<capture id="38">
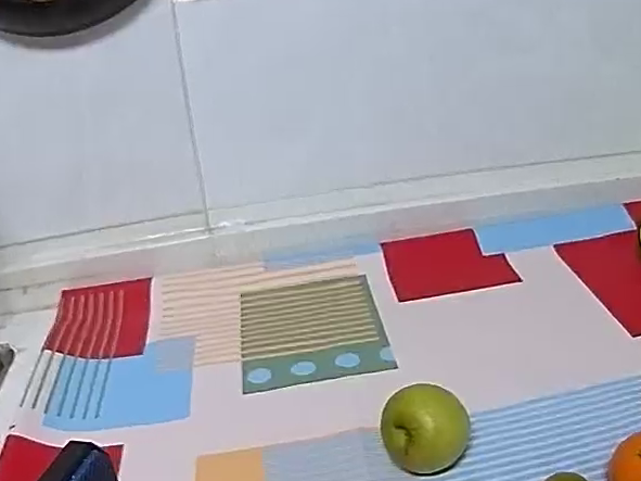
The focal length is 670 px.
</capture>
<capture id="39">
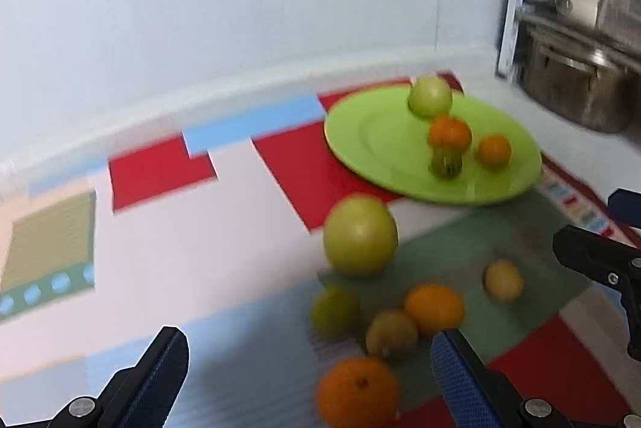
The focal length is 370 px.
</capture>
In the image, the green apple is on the right.
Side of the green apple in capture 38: right.
